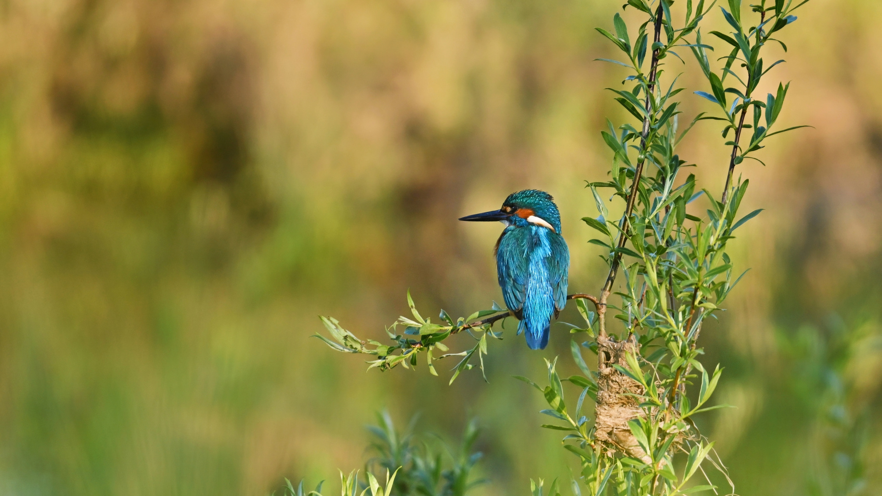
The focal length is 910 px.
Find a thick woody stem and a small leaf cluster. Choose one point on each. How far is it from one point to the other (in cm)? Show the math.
Thick woody stem: at (634, 184), depth ≈ 72.0 cm
Small leaf cluster: at (421, 339), depth ≈ 77.6 cm
Offset across the image ≈ 21.2 cm
Depth offset = 77.6 - 72.0 = 5.6 cm
Distance = sqrt(offset across the image^2 + depth offset^2) = sqrt(21.2^2 + 5.6^2) = 21.9 cm
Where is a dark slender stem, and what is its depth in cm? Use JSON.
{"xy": [740, 127], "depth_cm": 68.8}
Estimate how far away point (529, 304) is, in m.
1.15
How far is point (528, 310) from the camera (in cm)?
115.0
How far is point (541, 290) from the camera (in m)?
1.16
